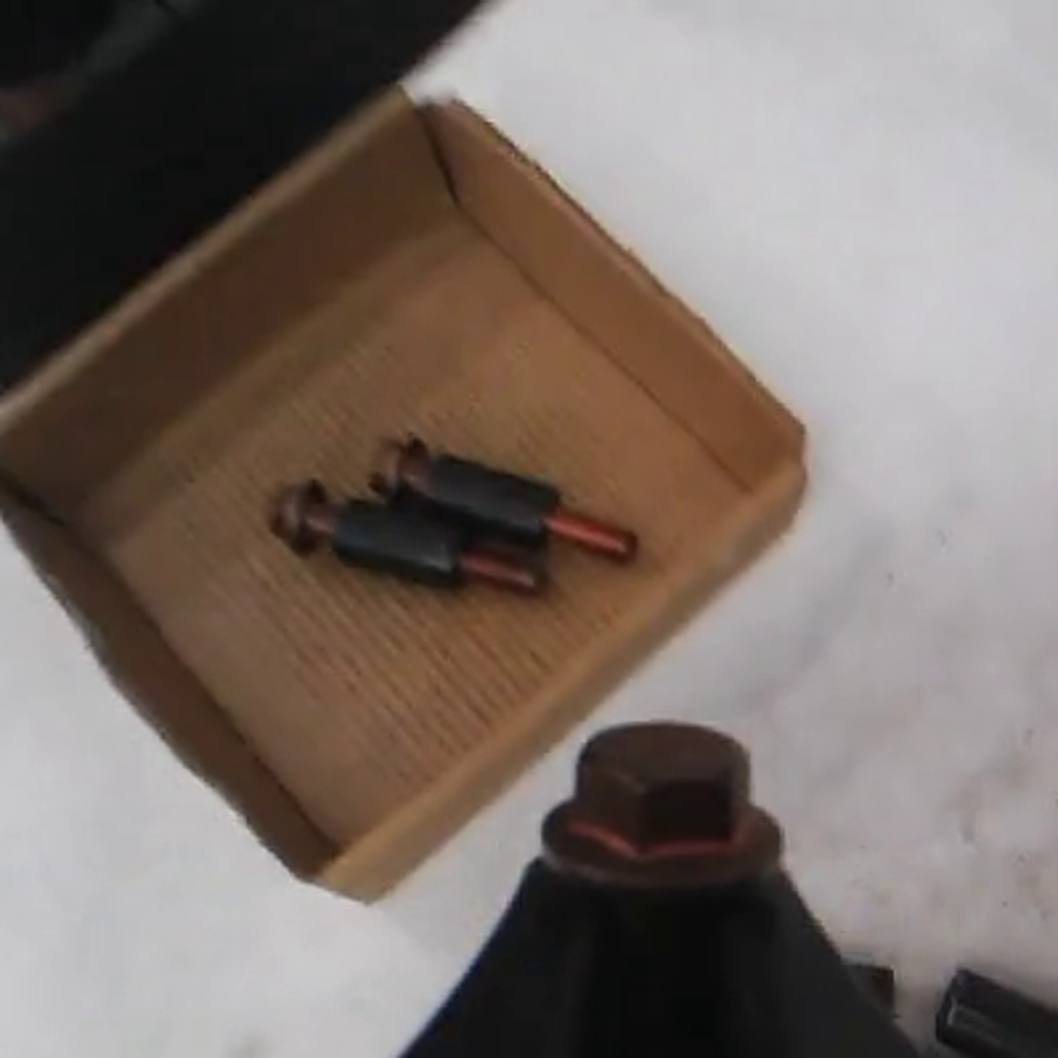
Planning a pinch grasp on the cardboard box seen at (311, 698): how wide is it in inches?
about 6.5in
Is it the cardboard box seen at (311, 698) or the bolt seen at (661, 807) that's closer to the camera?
the bolt
